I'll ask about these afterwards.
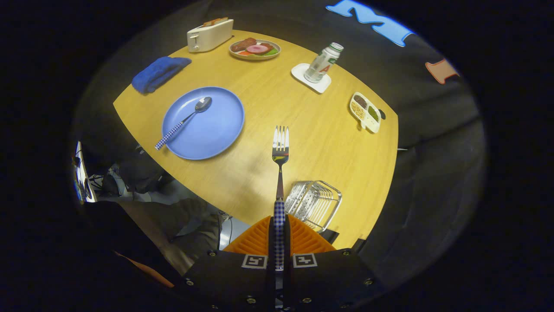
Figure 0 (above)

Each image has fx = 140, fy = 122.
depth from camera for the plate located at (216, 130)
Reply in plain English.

The depth is 0.301 meters.

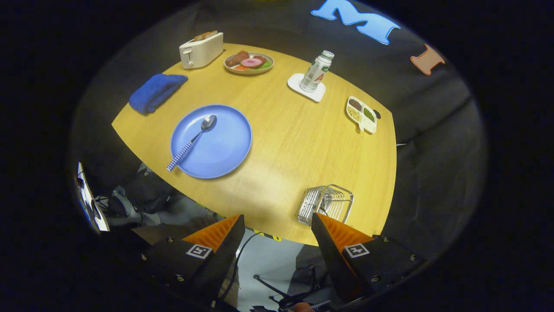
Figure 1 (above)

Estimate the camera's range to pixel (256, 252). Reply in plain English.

The camera is 0.871 meters from pixel (256, 252).

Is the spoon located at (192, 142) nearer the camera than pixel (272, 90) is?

yes

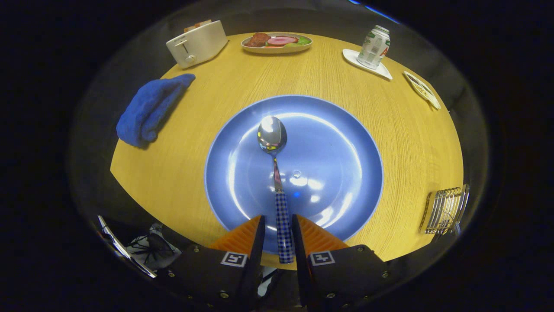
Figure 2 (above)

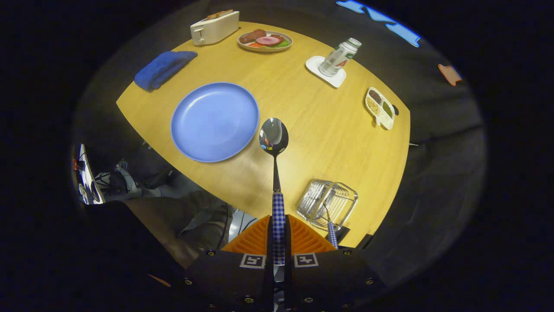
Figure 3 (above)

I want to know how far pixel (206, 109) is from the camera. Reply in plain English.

Approximately 0.282 meters.

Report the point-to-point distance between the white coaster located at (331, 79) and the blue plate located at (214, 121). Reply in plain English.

It comes to 0.364 meters.

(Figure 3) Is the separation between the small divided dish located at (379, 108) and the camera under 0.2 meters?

no

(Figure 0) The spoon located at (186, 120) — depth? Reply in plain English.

0.279 meters.

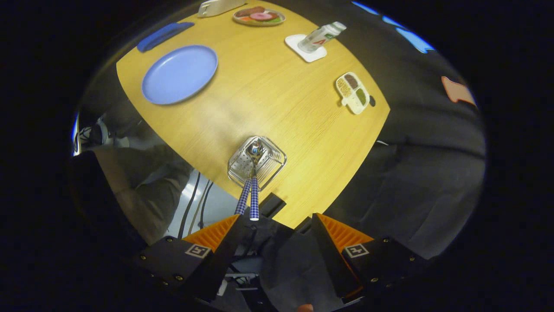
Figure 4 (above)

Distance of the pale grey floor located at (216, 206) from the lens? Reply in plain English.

1.035 meters, roughly.

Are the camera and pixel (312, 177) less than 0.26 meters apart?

no

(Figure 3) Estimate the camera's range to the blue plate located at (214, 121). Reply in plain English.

About 0.288 meters.

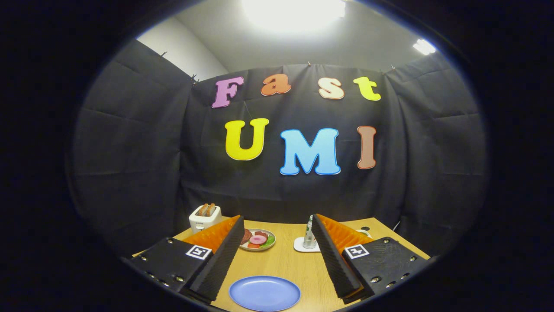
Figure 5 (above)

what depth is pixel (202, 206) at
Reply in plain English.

Pixel (202, 206) sits about 0.587 meters away.

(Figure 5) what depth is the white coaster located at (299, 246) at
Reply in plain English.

0.514 meters.

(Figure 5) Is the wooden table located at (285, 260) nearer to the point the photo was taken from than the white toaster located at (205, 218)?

yes

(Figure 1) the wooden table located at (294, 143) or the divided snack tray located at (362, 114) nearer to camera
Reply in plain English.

Should be the wooden table.

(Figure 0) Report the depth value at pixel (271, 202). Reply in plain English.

Somewhere near 0.309 meters.

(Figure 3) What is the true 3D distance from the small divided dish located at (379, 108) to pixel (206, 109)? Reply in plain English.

About 0.528 meters apart.

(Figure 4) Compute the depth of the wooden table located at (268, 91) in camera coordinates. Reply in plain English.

0.307 meters from the camera.

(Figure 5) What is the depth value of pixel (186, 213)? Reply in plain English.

Maybe 0.904 meters.

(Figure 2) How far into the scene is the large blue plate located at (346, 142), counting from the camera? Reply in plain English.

Close to 0.171 meters.

